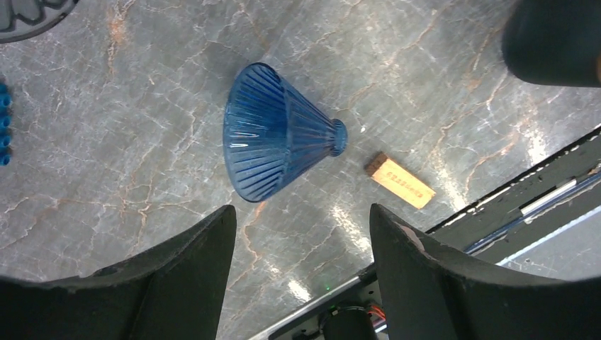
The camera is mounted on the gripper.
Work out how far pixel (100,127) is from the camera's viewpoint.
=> 0.233 metres
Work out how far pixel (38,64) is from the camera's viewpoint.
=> 0.207 metres
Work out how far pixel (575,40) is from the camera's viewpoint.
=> 0.206 metres
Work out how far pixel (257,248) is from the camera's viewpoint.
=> 0.322 metres
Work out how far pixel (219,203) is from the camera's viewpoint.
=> 0.286 metres
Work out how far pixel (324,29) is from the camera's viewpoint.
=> 0.228 metres
